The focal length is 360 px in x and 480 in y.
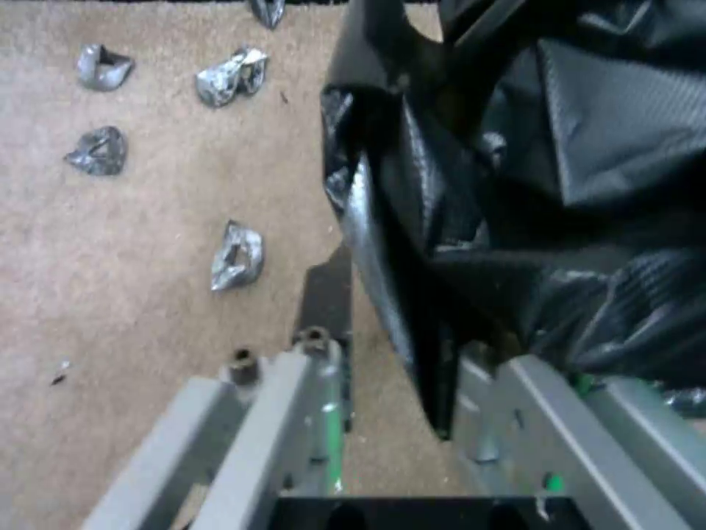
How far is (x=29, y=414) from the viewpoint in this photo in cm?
30.7

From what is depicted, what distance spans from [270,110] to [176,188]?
0.128 metres

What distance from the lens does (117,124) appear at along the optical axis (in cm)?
41.7

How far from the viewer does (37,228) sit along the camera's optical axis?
1.205ft

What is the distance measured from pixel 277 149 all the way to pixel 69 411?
10.82 inches

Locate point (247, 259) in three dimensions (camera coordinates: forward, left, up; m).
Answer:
(0.362, 0.105, 0.006)

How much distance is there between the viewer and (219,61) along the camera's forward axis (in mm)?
455

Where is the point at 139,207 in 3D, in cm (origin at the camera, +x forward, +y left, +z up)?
(38.2, 22.8, 4.8)

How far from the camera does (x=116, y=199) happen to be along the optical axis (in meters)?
0.384

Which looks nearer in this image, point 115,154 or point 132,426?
point 132,426

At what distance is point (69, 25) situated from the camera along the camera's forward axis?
1.532 feet

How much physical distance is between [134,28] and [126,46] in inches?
0.98

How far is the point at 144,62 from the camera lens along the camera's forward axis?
45.1 cm

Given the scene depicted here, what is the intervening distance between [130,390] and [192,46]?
1.084ft

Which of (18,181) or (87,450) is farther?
(18,181)

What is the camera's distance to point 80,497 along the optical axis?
28.9 centimetres

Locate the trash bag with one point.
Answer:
(515, 184)
